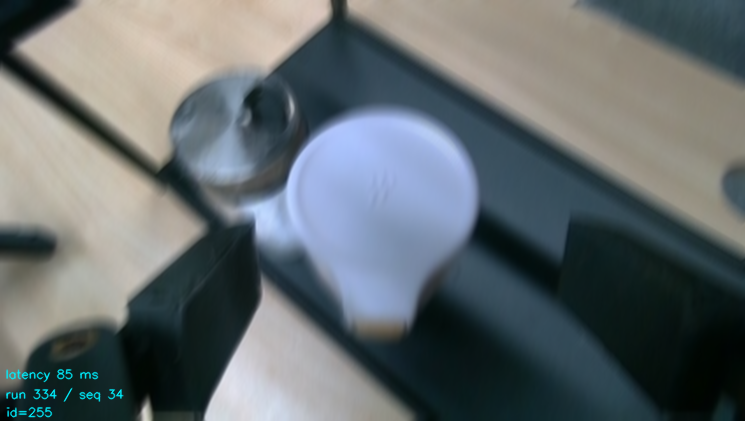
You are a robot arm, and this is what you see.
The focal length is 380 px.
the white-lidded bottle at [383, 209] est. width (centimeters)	5.6
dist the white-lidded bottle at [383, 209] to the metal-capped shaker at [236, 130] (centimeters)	7.7
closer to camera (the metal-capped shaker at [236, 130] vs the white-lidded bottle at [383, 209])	white-lidded bottle
